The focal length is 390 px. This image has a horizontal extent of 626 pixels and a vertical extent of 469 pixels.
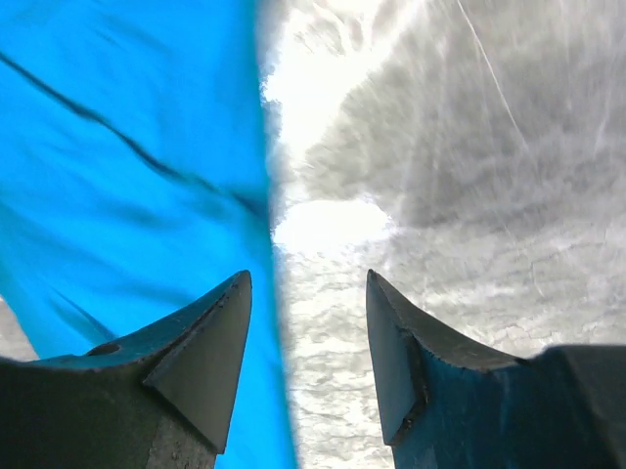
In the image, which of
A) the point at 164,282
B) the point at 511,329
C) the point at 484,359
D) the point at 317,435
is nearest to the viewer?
the point at 484,359

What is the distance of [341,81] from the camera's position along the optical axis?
0.486ft

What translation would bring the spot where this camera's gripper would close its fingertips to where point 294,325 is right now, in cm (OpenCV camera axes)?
(-0.9, 3.3, 6.5)

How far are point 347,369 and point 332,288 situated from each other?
0.055 meters

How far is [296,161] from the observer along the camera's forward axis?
0.169m

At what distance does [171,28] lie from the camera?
0.458 ft

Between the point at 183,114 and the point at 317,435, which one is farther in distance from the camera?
the point at 317,435

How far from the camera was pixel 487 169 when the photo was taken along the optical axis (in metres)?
0.147

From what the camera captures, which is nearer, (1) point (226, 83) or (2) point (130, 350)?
(2) point (130, 350)

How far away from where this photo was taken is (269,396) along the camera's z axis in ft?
0.796

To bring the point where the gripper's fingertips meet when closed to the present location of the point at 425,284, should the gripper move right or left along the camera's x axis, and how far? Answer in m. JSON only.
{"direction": "right", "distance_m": 0.054}

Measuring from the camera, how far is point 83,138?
16.5cm

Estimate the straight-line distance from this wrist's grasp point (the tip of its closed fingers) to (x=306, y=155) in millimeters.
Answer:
54

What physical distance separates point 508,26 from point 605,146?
0.054 metres

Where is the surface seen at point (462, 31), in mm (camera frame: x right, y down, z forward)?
(48, -68, 130)

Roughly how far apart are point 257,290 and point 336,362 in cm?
6.1

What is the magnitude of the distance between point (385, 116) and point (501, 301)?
9.6 cm

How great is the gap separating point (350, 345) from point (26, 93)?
0.628 feet

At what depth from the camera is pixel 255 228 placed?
0.174 meters

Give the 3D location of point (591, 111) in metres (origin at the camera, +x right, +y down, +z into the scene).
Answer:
(0.092, -0.041, 0.129)

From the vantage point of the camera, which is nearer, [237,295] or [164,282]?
[237,295]

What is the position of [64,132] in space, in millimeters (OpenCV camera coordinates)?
(-112, -44, 166)

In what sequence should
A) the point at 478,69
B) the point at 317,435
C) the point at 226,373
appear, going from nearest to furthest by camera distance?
the point at 226,373 → the point at 478,69 → the point at 317,435

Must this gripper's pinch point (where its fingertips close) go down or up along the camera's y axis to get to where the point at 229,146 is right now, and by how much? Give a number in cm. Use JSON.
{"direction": "up", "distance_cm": 5.3}

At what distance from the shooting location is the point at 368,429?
236 mm

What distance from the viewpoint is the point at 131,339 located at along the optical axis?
83 millimetres
